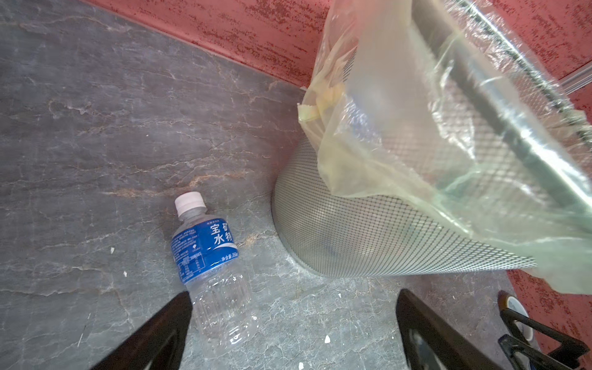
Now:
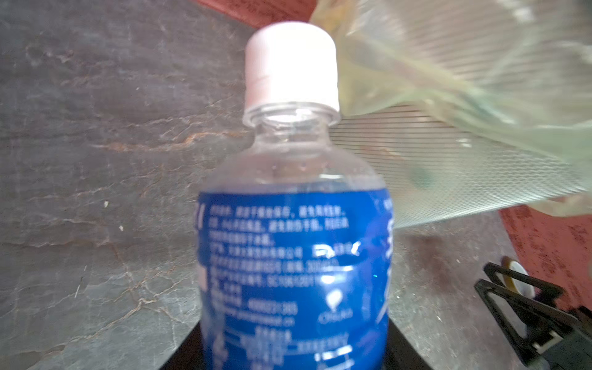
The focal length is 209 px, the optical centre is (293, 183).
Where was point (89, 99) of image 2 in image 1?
[102, 148]
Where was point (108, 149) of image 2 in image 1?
[117, 195]
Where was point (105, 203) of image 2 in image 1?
[112, 250]
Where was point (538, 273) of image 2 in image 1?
[537, 308]
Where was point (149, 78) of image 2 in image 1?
[158, 125]
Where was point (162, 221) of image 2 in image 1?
[164, 265]
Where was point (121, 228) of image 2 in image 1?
[125, 273]
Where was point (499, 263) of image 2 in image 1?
[497, 298]
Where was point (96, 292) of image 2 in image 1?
[97, 340]
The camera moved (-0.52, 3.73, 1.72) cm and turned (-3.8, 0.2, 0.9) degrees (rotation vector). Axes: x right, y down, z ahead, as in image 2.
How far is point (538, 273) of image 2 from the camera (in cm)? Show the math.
In image 1: (537, 308)
Lens distortion: small, but non-square pixels can throw off triangulation
Depth by eye ≈ 55.2 cm
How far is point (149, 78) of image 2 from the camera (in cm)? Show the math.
In image 1: (158, 125)
Lens distortion: small, but non-square pixels can throw off triangulation
Depth by eye ≈ 28.9 cm
